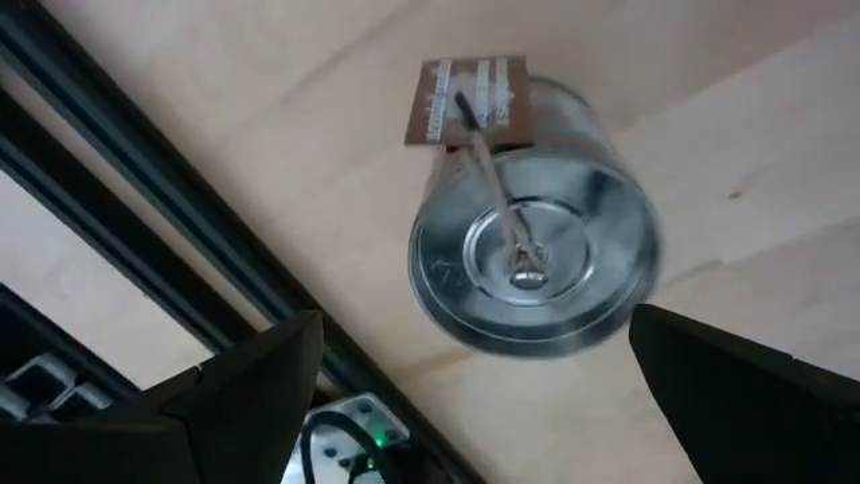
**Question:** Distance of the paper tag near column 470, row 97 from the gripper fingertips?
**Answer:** 65 millimeters.

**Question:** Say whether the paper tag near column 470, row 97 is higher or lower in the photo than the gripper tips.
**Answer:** Higher.

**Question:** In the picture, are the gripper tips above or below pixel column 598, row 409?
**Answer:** Above.

